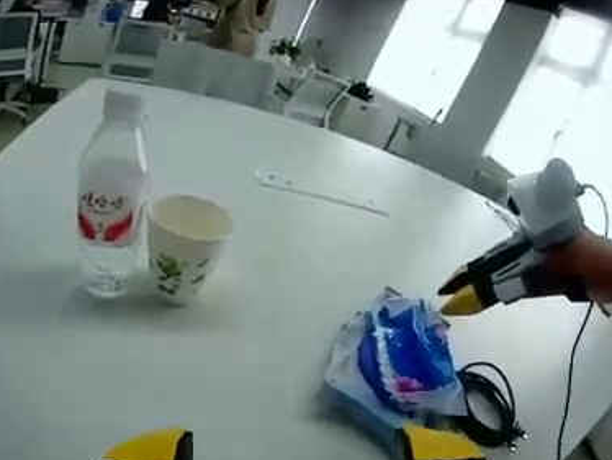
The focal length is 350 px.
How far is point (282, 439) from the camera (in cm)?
24.2
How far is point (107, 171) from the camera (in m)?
0.201
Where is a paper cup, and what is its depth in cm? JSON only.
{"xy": [185, 248], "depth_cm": 25.7}
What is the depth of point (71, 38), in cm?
334.0
